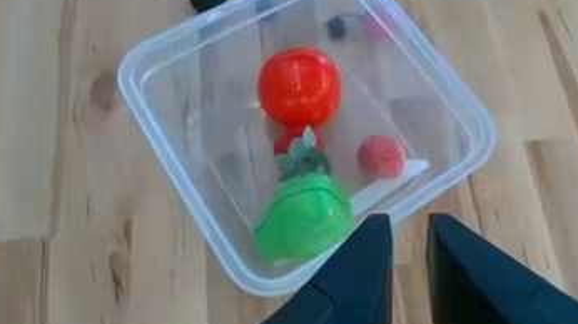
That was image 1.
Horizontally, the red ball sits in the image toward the right.
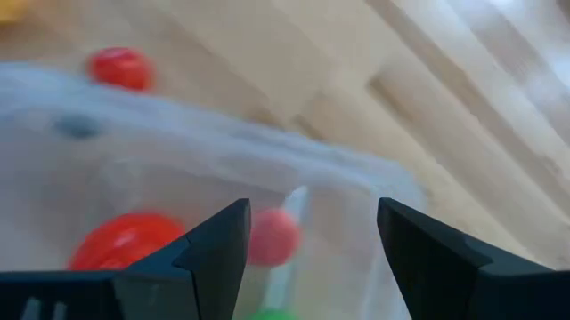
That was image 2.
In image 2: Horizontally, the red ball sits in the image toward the left.
